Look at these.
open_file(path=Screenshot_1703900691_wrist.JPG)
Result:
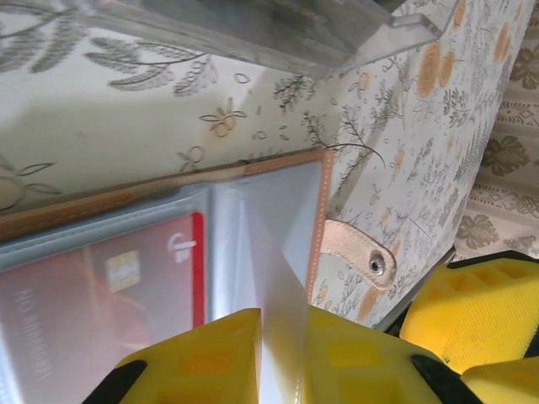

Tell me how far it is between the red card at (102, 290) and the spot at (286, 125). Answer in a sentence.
The distance is about 9.1 cm.
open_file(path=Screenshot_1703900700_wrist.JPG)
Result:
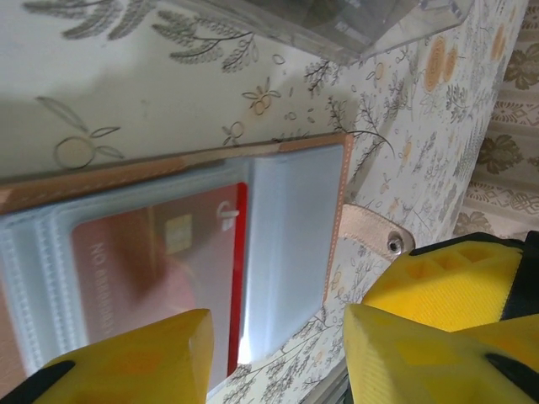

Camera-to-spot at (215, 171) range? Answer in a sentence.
I'd say 10.1 cm.
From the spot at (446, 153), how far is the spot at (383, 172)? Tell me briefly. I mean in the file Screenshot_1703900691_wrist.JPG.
Around 15.9 cm.
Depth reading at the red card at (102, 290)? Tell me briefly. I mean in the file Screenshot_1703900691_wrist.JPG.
About 8.8 cm from the camera.
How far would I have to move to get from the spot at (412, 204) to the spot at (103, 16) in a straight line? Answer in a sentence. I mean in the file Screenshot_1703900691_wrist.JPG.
The distance is about 29.4 cm.
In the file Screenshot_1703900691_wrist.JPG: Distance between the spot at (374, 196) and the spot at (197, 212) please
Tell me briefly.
Straight line: 16.0 cm.
